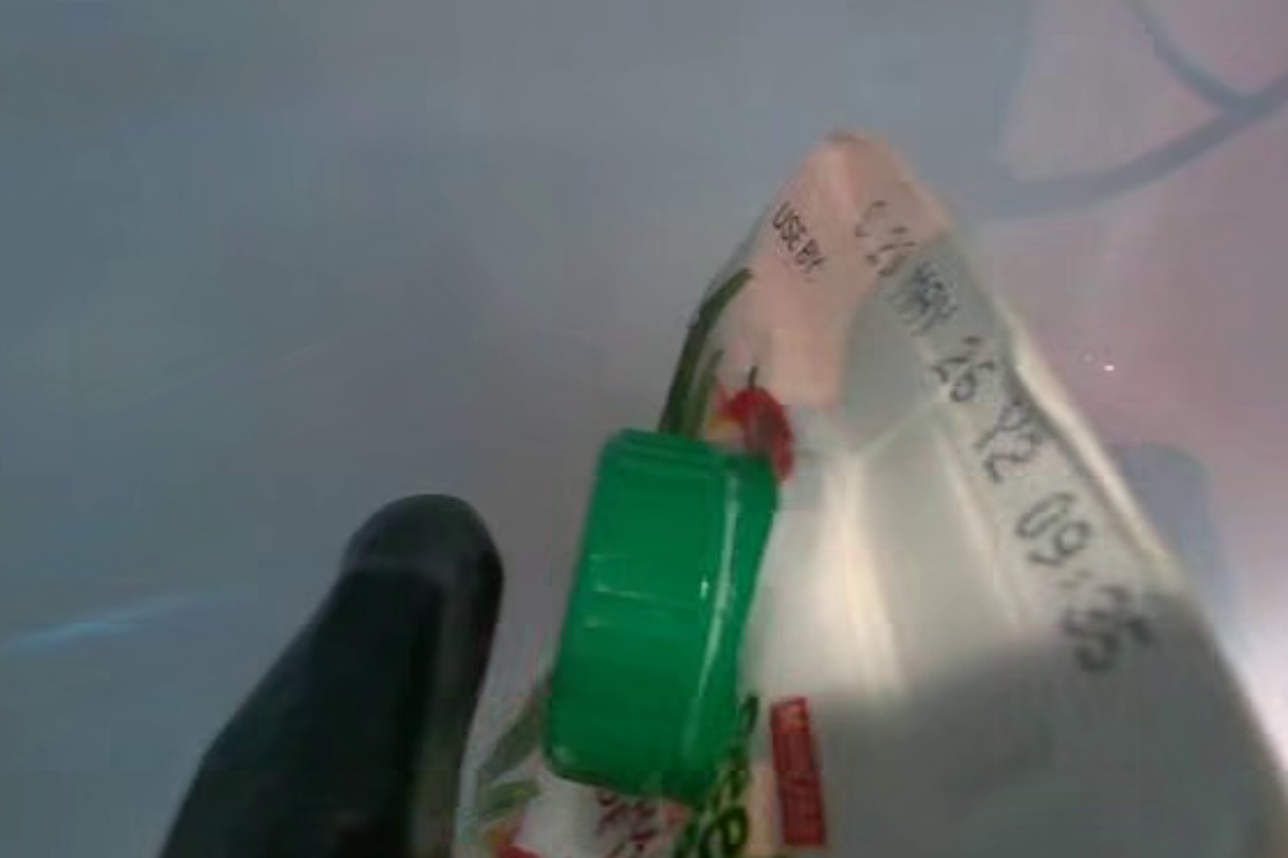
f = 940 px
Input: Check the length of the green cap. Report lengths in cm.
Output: 2.9 cm
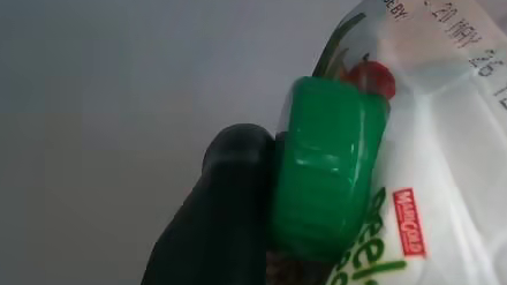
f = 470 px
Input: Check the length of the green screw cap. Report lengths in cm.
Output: 2.6 cm
